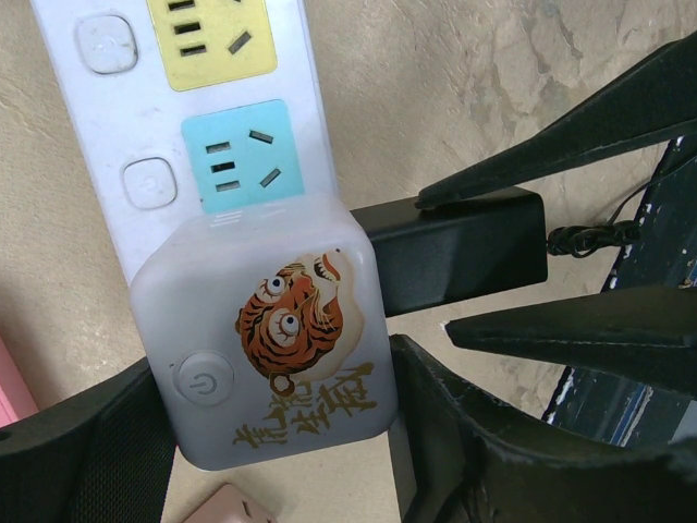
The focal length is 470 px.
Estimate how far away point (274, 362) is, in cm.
10.7
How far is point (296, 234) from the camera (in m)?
0.10
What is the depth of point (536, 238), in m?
0.12
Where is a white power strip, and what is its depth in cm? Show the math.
Position in the image: (142, 131)
Edge pixels: (80, 141), (313, 61)
Size in the image = sqrt((313 - 80)^2 + (141 - 61)^2) = 246 px
Physical size ≈ 7.6 cm
Depth = focal length * physical size / size in the image = 470 * 7.6 / 246 = 14.5 cm
